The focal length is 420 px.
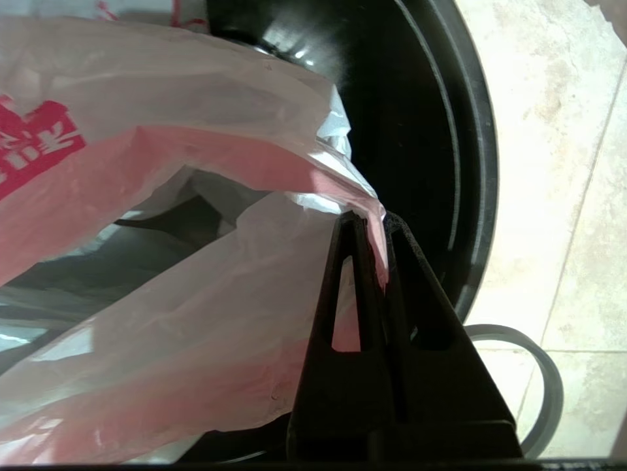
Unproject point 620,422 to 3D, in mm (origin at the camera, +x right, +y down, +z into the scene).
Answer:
(450, 274, 577)

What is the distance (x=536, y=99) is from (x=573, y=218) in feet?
0.490

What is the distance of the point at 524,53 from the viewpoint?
401 mm

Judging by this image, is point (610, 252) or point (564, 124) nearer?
point (564, 124)

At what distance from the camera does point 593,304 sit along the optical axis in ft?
1.667

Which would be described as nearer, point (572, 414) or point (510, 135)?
point (510, 135)

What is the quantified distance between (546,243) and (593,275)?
0.281 feet

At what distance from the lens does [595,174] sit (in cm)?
45.3

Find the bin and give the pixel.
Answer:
(432, 131)

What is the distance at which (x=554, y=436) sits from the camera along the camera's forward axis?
1.872 ft

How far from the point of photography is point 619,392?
0.559 m

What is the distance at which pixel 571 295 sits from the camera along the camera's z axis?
1.639 feet

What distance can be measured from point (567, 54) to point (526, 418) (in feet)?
1.511

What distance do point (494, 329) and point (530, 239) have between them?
118 millimetres

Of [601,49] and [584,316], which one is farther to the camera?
[584,316]

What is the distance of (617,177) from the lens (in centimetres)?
45.8

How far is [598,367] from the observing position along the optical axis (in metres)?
0.541

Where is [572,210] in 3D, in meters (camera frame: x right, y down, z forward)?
(0.300, -0.028, 0.464)
